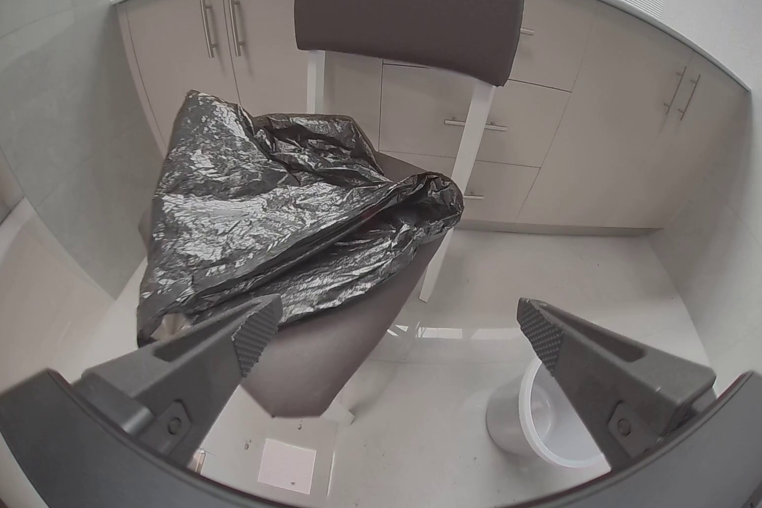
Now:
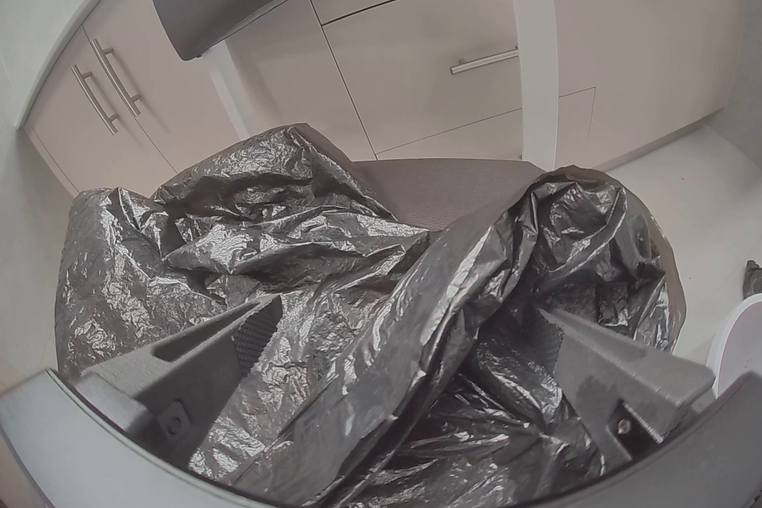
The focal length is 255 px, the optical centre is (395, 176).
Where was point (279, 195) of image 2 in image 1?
[331, 149]
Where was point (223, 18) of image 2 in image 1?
[339, 49]
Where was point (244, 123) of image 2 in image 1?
[315, 100]
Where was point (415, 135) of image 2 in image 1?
[408, 149]
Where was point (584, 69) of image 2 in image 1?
[535, 154]
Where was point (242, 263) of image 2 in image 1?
[316, 169]
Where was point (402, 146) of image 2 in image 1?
[397, 153]
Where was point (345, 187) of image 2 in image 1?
[369, 158]
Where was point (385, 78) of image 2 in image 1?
[405, 109]
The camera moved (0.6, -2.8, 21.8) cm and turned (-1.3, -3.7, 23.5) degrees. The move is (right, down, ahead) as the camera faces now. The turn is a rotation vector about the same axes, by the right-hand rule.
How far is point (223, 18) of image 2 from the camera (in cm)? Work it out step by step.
Match in image 1: (339, 49)
Lens distortion: too large to triangulate
Estimated depth ≈ 17.6 cm
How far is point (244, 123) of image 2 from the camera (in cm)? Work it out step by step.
Match in image 1: (315, 100)
Lens distortion: too large to triangulate
Estimated depth ≈ 29.1 cm
